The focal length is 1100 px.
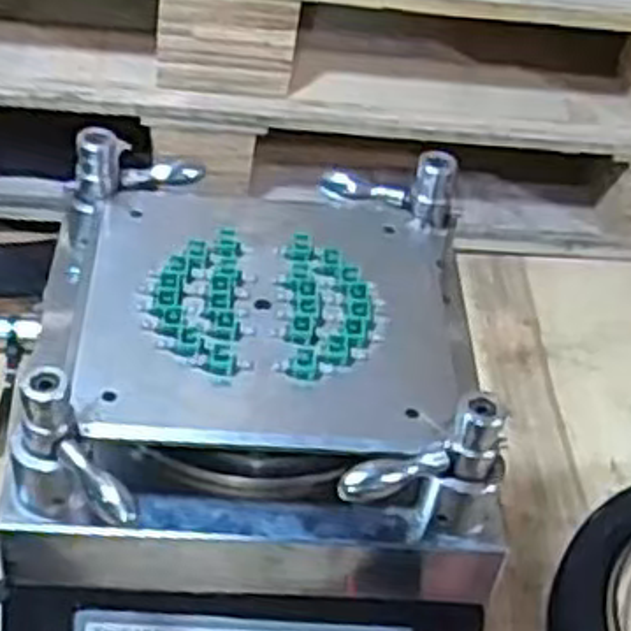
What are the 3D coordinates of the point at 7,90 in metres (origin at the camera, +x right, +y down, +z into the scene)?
(-0.277, -0.202, 0.998)

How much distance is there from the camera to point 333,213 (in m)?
0.582

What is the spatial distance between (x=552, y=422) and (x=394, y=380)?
0.408m

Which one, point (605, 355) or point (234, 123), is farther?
point (234, 123)

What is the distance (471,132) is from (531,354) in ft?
0.824

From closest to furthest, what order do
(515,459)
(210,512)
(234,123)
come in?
(210,512)
(515,459)
(234,123)

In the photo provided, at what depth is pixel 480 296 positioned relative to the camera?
37.90 inches

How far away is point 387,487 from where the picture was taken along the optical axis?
0.451 meters

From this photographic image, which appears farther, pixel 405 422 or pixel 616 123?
pixel 616 123

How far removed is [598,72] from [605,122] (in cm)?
9.5

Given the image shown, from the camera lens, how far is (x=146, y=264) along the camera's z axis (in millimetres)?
524

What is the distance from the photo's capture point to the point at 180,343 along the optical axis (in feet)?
1.603

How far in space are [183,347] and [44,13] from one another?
759 millimetres

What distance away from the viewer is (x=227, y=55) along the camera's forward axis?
986mm

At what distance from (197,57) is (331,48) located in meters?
0.234

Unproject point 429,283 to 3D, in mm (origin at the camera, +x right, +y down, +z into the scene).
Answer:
(56, -15, 542)

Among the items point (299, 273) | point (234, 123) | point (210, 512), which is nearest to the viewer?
point (210, 512)

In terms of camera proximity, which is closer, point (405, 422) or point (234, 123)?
point (405, 422)

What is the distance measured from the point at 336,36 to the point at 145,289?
72.6cm

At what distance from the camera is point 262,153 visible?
3.474 ft

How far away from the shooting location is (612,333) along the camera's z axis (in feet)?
3.124

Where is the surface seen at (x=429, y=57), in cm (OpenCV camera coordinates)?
(11.9, -26.9, 118.0)

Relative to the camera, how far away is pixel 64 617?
48.1 centimetres
